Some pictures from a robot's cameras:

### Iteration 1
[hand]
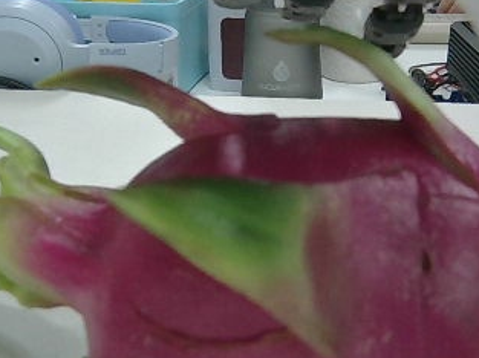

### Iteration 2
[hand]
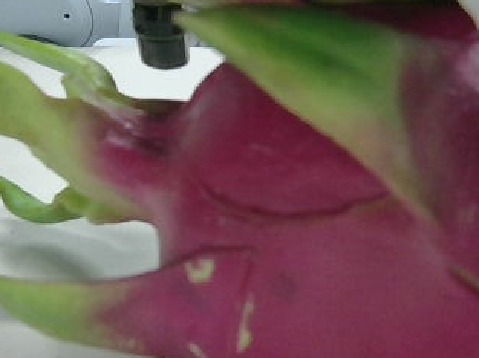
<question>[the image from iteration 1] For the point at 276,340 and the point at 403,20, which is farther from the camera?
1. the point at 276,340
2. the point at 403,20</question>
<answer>2</answer>
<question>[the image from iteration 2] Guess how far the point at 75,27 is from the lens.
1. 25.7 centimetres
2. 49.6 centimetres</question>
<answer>2</answer>
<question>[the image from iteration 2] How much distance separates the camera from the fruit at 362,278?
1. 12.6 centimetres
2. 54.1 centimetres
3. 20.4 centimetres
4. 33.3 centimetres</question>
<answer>1</answer>
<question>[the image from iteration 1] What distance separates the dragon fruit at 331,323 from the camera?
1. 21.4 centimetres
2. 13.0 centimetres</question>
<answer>2</answer>
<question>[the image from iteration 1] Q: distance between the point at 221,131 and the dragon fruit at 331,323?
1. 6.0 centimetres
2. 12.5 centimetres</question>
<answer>1</answer>
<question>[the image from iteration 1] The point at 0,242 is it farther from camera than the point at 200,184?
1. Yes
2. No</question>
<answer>1</answer>
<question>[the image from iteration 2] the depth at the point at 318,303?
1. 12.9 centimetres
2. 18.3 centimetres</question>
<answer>1</answer>
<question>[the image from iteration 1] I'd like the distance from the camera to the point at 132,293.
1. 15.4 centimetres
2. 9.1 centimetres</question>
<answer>1</answer>
